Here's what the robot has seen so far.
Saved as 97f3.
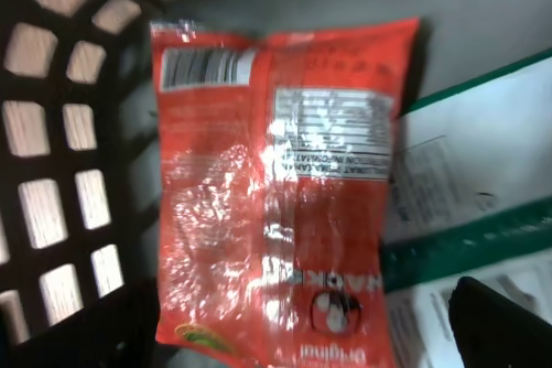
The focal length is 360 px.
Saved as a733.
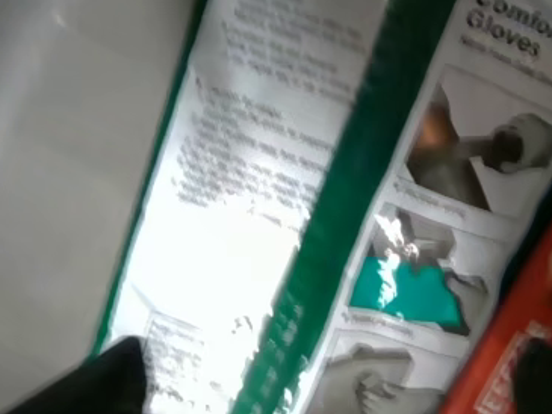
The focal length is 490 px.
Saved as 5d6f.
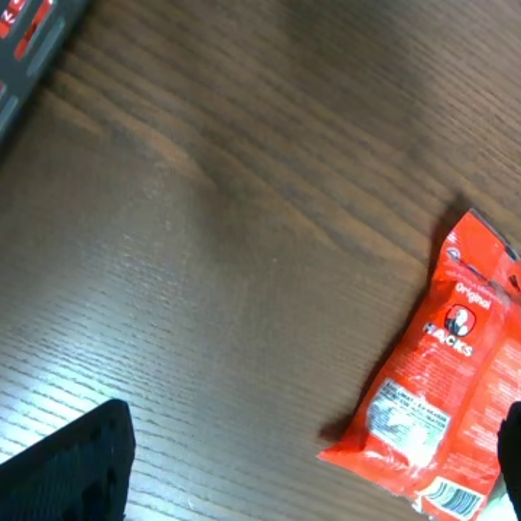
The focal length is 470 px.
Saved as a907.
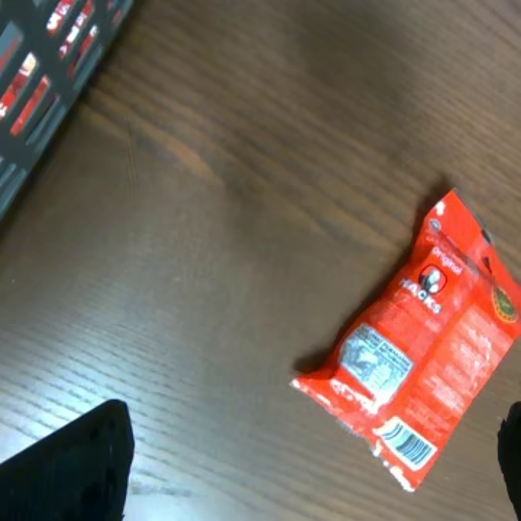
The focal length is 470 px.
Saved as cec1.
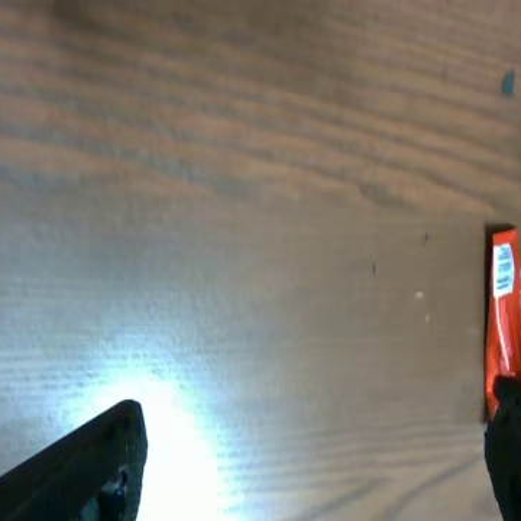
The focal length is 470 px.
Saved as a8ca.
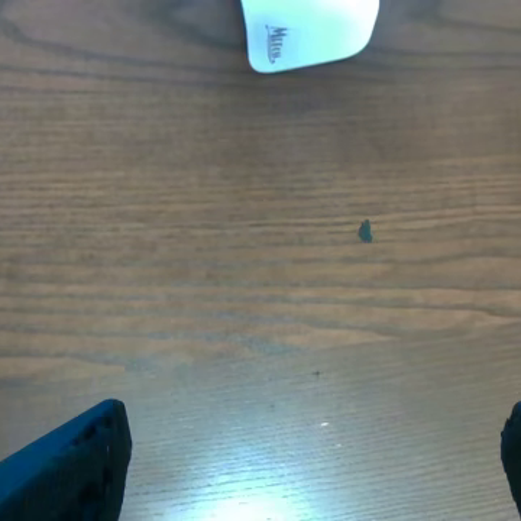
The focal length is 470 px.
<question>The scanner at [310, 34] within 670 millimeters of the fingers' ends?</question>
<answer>yes</answer>
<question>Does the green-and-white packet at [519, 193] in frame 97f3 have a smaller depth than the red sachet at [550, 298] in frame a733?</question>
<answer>yes</answer>
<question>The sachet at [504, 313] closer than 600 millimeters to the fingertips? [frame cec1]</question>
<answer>yes</answer>
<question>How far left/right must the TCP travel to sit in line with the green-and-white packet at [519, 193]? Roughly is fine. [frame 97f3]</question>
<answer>right 85 millimeters</answer>
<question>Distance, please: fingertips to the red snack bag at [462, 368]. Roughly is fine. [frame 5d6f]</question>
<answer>about 187 millimeters</answer>
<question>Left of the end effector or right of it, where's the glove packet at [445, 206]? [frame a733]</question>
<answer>right</answer>
